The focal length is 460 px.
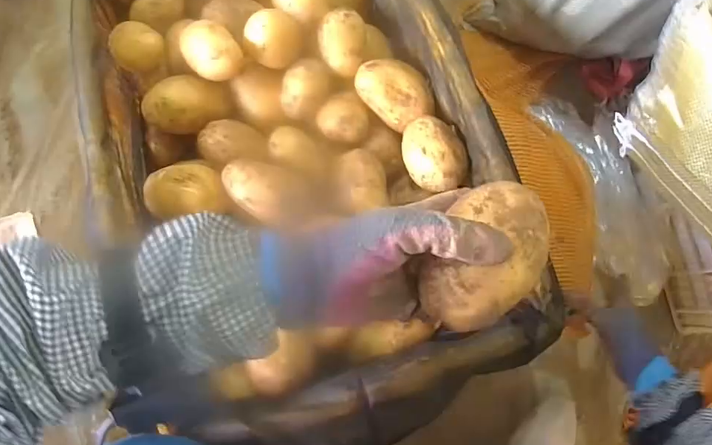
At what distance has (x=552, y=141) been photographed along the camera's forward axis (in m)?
0.609

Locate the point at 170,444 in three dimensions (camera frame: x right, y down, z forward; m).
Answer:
(-0.105, 0.134, 0.229)

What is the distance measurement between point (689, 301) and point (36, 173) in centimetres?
112.1

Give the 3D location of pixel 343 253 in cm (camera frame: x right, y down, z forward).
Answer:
(-0.6, 1.6, 23.5)

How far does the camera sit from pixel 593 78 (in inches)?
28.02

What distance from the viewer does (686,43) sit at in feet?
1.064

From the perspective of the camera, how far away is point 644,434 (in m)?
0.372

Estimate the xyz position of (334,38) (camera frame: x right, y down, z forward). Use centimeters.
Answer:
(-2.2, -20.4, 47.5)

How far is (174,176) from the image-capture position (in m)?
0.454

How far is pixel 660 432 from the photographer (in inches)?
13.70

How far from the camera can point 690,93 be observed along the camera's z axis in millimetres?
336

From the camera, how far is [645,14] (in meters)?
0.459

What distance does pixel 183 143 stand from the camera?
528 mm
